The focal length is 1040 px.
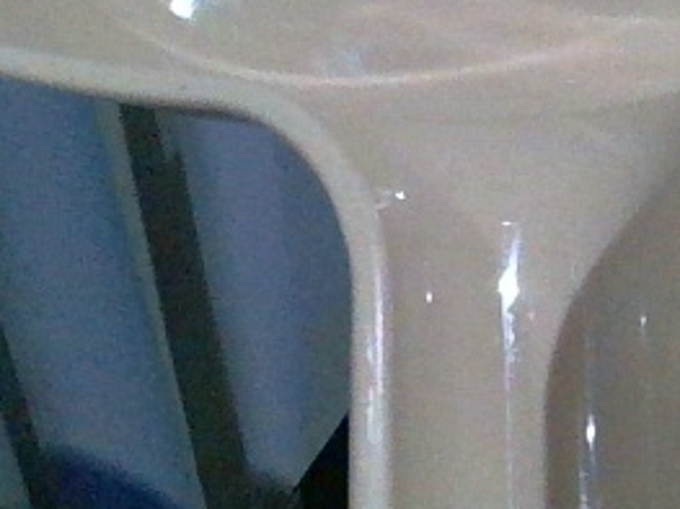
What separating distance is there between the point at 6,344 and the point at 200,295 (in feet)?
0.452

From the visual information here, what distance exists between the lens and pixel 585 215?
0.092m

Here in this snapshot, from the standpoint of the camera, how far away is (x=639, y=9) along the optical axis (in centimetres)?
15.7

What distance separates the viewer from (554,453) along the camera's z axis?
3.29 inches

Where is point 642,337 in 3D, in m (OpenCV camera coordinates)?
(0.023, 0.006, 0.077)

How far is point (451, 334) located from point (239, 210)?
576mm

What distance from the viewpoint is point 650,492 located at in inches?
2.89

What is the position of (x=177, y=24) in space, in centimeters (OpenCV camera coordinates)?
(-2.7, -3.9, 17.6)

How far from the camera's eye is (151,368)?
0.745 meters

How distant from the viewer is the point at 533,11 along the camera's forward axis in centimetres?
16.0

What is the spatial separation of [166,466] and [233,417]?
0.067 meters

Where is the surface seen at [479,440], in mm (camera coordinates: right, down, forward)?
(11, 15, 82)

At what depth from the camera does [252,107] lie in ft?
0.285

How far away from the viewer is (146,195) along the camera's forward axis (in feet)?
2.277

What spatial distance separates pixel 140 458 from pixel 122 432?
0.027m

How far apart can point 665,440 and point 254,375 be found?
65.2 centimetres

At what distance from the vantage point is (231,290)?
68.5 cm
